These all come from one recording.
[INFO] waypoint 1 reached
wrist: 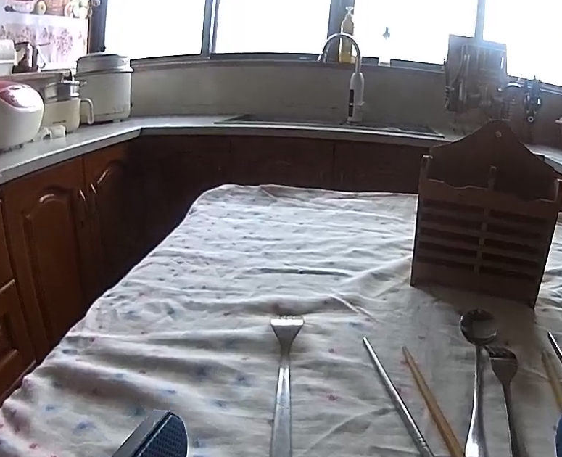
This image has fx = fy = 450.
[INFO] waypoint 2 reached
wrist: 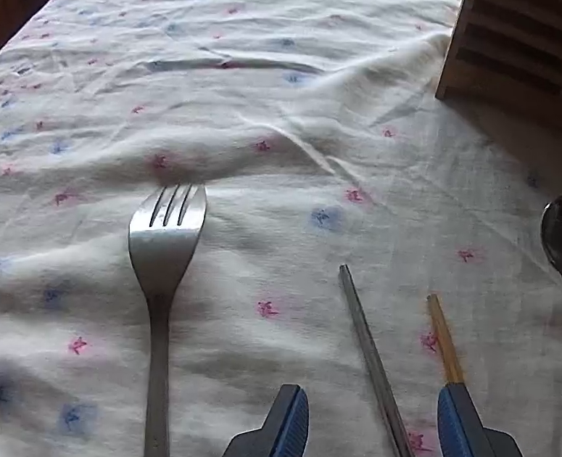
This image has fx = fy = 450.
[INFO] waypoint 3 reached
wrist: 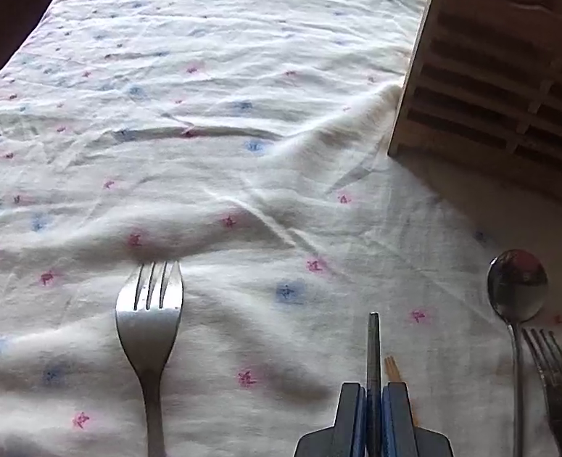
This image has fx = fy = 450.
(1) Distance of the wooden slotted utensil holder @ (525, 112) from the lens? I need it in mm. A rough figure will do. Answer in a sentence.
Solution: I'd estimate 215 millimetres.
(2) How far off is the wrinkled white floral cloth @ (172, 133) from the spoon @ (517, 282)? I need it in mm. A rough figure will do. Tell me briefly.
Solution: ~209 millimetres
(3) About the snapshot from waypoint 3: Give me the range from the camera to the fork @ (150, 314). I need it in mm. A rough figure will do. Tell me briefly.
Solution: Roughly 175 millimetres from the viewpoint.
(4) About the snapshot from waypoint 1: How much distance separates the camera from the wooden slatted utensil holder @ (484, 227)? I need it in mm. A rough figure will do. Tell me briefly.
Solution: About 421 millimetres from the camera.
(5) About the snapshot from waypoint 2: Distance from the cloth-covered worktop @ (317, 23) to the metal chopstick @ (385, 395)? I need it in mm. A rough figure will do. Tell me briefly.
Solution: ~241 millimetres
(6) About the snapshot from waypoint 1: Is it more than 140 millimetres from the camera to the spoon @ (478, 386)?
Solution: yes
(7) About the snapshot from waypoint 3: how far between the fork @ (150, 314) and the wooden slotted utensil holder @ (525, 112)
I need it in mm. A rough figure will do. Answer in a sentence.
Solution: I get 214 millimetres.
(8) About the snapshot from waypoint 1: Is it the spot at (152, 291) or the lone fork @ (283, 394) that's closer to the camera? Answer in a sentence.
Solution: The lone fork @ (283, 394) is closer to the camera.
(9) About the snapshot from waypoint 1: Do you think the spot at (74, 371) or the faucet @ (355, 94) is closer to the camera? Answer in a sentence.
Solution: The spot at (74, 371) is closer.
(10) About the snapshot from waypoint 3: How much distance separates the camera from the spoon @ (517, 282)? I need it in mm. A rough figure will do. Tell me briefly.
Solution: About 196 millimetres from the camera.
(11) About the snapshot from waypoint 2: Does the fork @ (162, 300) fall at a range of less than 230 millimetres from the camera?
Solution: yes
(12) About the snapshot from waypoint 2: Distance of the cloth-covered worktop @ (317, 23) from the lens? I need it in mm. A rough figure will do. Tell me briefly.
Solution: Roughly 279 millimetres from the viewpoint.
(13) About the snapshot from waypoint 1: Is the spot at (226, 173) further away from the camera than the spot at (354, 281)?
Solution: yes
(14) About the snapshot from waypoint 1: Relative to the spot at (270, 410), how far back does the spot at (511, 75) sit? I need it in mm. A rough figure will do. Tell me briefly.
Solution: Roughly 1627 millimetres.
